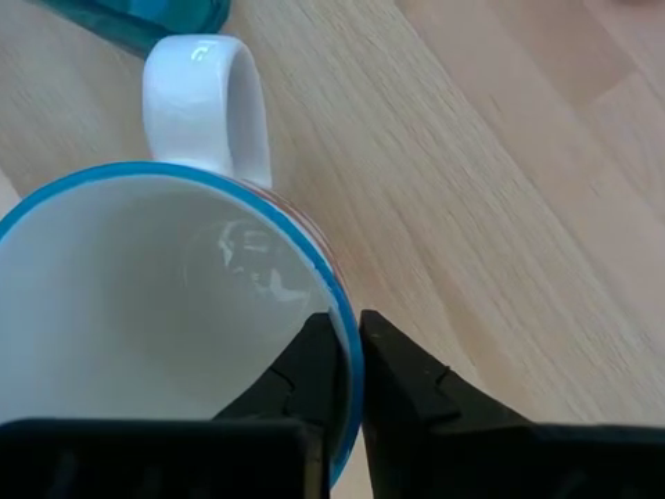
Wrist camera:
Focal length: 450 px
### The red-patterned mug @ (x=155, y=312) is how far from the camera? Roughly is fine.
14 cm.

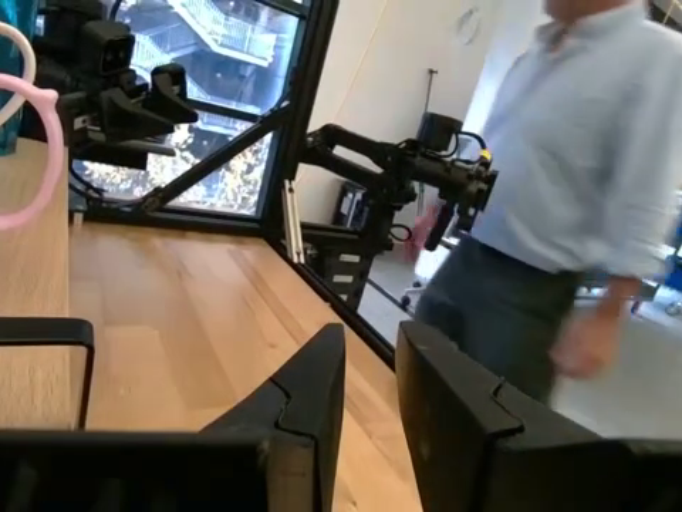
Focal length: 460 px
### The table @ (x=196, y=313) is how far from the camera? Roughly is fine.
51 cm.

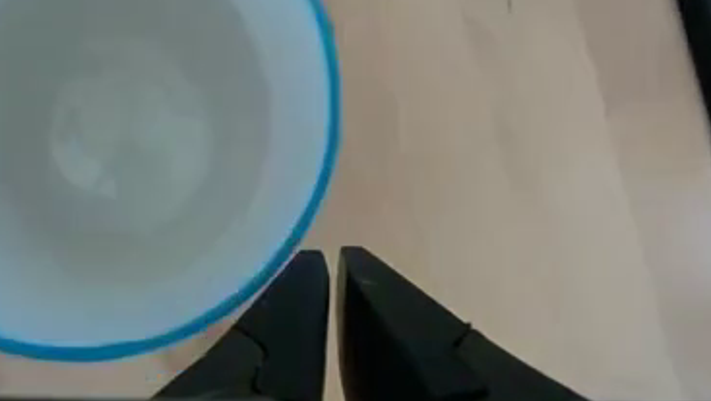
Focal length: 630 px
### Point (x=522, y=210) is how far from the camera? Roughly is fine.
25 cm.

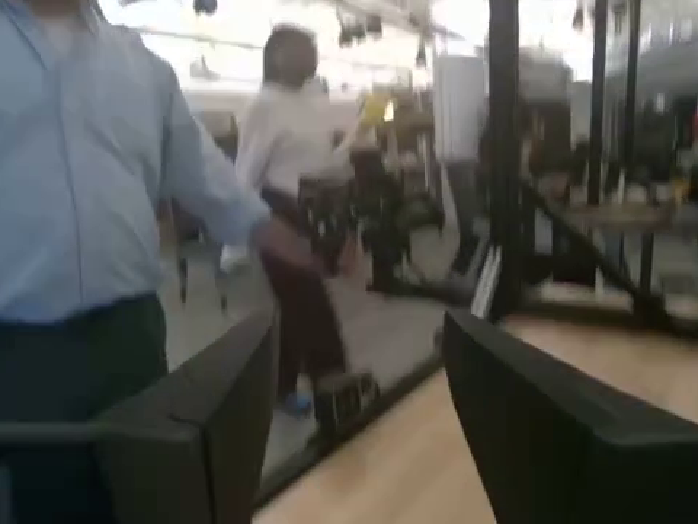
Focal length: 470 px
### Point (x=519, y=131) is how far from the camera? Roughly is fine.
72 cm.

